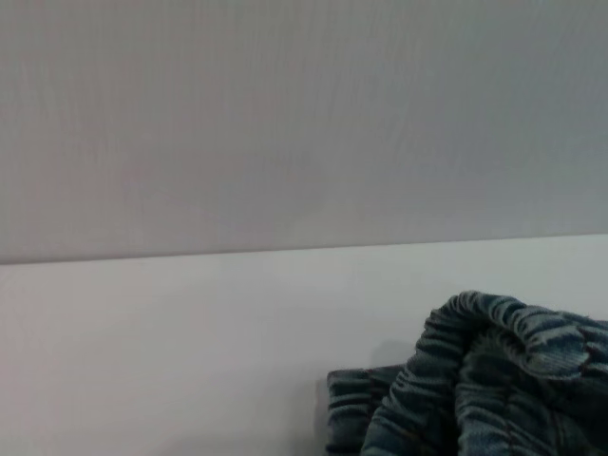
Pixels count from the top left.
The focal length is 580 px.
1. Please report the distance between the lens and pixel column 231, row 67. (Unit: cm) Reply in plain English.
27.4 cm, roughly.
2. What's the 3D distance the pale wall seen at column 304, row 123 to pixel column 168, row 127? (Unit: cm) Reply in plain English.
I get 7.0 cm.
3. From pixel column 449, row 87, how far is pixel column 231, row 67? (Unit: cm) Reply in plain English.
About 11.2 cm, straight-line.
